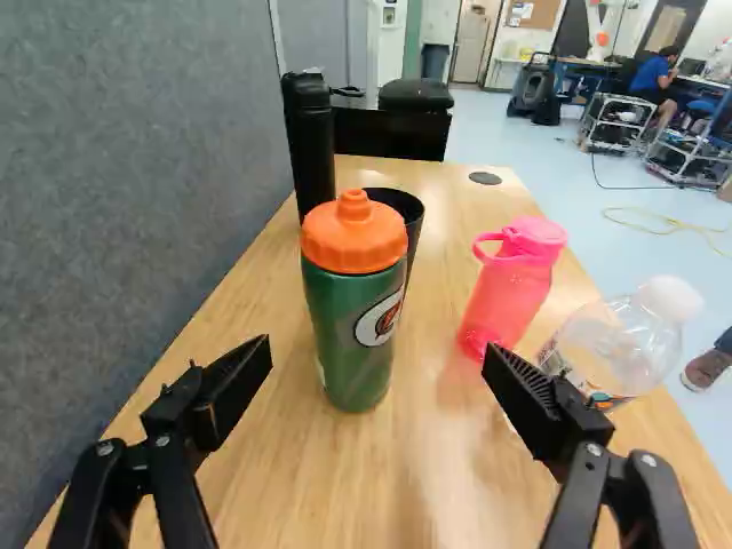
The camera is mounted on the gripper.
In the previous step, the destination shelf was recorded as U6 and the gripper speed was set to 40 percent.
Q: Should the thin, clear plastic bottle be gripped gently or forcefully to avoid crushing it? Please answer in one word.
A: Gently
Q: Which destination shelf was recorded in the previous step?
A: Shelf U6
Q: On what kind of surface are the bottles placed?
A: The bottles are placed on a light-coloured wooden table.
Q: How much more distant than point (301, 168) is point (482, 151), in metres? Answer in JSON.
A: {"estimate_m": 2.79}
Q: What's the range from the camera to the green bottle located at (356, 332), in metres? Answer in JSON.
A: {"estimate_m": 0.19}
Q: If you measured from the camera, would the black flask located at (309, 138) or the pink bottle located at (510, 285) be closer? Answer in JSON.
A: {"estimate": "pink bottle"}
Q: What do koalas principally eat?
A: Koalas principally eat eucalyptus leaves.
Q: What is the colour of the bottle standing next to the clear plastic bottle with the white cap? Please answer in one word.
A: Pink
